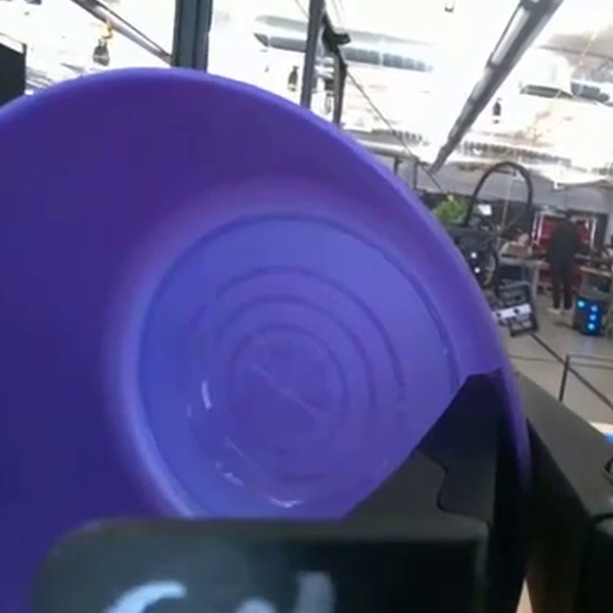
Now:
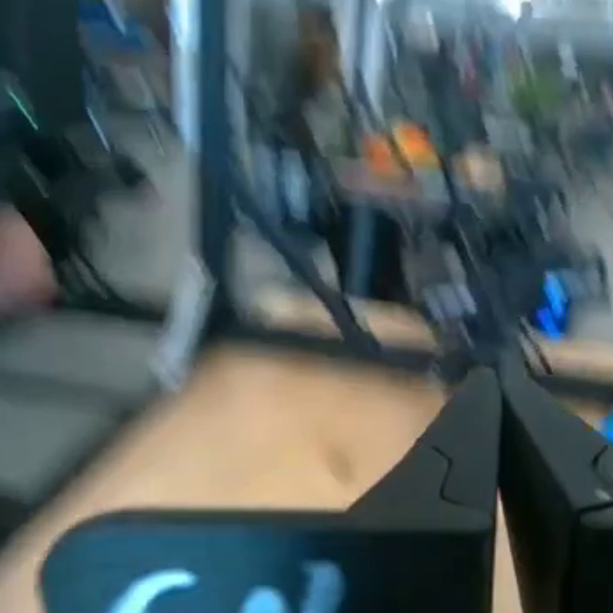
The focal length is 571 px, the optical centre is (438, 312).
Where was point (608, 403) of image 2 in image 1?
hidden
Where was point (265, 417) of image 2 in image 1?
hidden
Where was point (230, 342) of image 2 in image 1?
hidden
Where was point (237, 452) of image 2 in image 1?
hidden
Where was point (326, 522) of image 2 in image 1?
on the gripper
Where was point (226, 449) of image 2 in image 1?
hidden
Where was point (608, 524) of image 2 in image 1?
on the gripper
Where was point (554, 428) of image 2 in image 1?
on the gripper
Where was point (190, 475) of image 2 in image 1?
hidden
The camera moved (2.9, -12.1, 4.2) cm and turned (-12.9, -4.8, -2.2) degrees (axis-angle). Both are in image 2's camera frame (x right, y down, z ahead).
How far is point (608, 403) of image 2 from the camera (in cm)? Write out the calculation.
Match in image 1: hidden, so can't triangulate
Estimated depth ≈ 81.1 cm
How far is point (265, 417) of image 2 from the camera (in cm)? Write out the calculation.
Match in image 1: hidden, so can't triangulate
Estimated depth ≈ 68.4 cm
